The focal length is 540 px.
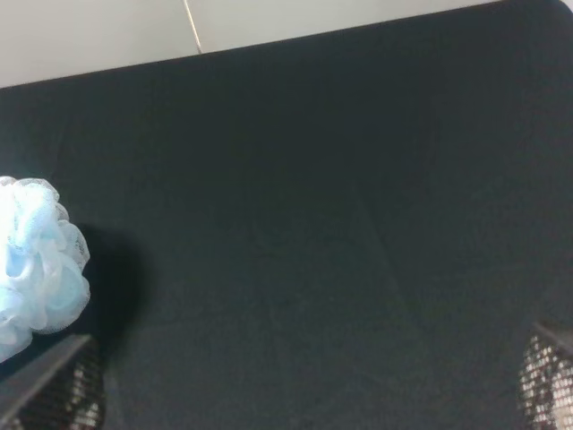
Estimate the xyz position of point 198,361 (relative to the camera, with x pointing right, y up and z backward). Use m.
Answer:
(-0.066, -0.107, -0.404)

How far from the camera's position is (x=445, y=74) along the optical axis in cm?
58.3

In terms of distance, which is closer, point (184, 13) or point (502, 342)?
point (502, 342)

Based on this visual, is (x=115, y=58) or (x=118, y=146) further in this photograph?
(x=115, y=58)

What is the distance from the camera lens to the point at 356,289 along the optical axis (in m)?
0.43

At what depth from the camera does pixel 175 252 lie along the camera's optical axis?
0.47 meters

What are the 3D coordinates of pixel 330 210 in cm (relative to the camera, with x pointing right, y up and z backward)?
(3.7, 0.5, -48.1)

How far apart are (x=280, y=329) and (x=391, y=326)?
0.08 meters

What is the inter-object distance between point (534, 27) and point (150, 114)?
0.44 m

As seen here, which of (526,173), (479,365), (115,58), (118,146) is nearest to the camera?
(479,365)

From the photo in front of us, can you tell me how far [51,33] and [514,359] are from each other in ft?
1.91

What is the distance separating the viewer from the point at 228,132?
56.6 centimetres

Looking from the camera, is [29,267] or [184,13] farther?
[184,13]

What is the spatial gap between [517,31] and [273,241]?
0.38 meters

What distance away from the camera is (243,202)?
50.0cm

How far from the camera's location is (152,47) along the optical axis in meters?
0.66

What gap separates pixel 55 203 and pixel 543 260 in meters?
0.38

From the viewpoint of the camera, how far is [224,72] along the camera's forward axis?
63.4 centimetres

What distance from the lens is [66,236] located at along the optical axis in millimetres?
433

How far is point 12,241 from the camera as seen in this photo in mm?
386

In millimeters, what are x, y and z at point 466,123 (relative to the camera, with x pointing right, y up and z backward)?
(173, 90, -532)

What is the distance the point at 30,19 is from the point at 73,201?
0.783 feet

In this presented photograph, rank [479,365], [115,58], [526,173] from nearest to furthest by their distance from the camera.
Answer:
[479,365] < [526,173] < [115,58]
